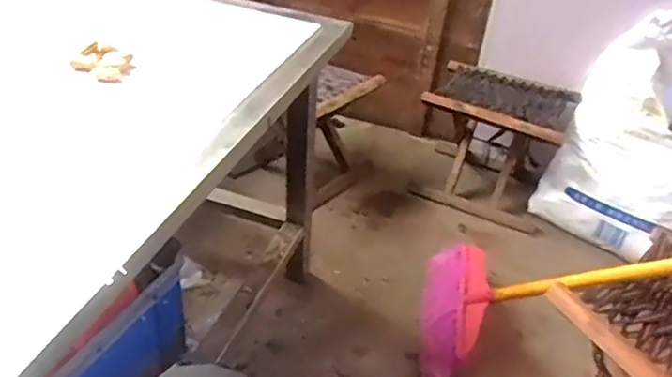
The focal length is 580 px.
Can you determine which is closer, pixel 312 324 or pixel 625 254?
pixel 312 324

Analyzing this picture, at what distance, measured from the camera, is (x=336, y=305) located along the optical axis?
3.675 ft

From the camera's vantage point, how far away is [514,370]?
3.376 feet

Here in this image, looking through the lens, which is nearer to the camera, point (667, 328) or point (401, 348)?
point (667, 328)

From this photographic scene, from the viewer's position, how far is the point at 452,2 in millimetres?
1443

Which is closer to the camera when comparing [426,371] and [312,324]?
[426,371]

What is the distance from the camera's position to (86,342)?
2.598ft

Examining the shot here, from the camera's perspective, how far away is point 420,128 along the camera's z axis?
154.2cm

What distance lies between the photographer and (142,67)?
2.269ft

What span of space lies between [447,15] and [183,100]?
3.401 ft

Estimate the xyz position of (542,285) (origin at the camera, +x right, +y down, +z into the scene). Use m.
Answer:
(0.330, 0.156, 0.931)

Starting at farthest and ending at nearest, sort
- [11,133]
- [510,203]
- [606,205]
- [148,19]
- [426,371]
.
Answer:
[510,203]
[606,205]
[426,371]
[148,19]
[11,133]

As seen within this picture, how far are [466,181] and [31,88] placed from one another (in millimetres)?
1114

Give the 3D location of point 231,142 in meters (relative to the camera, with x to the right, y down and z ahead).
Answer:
(-0.109, -0.048, 0.606)

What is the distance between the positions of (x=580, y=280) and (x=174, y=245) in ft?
1.945

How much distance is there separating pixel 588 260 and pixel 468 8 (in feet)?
2.153

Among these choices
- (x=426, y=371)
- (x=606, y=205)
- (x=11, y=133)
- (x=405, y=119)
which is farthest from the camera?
(x=405, y=119)

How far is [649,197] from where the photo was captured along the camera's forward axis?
3.929 ft

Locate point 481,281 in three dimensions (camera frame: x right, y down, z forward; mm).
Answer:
(260, 166, 1033)

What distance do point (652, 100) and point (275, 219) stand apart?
800 millimetres

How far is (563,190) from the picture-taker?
128.4cm

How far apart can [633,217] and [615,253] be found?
9.4 centimetres

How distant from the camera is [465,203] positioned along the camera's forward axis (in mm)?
1343
